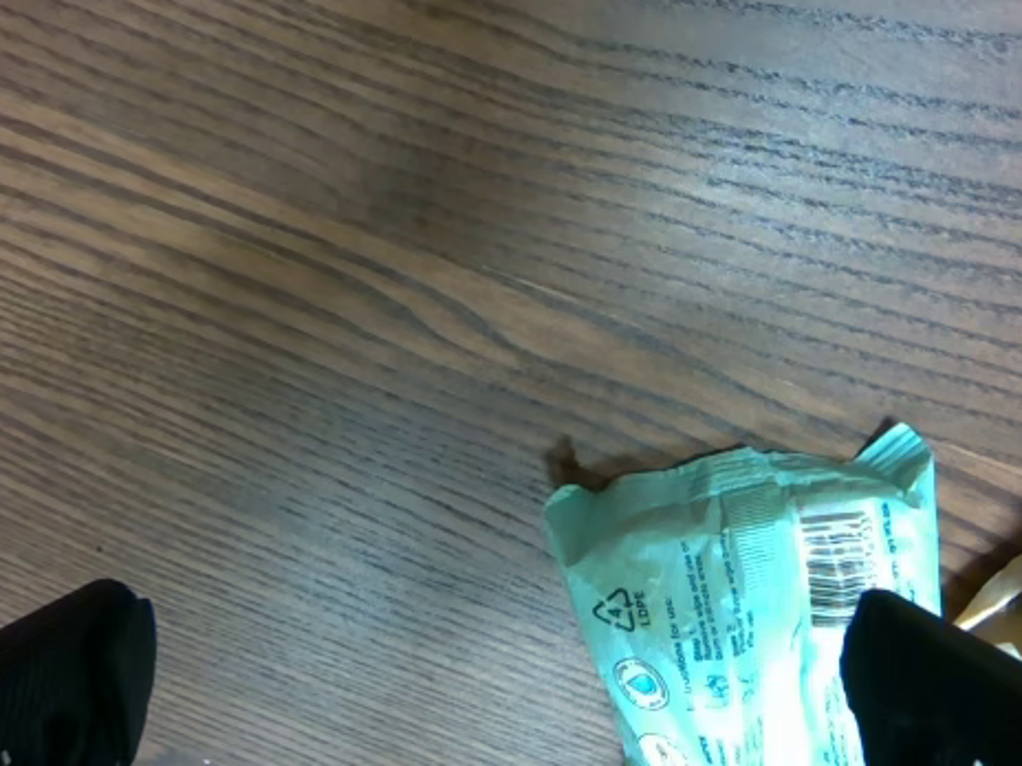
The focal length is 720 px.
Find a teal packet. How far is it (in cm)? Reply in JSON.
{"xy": [725, 553], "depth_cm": 14.6}
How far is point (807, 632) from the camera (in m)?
0.146
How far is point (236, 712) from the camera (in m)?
0.199
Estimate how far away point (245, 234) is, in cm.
16.0
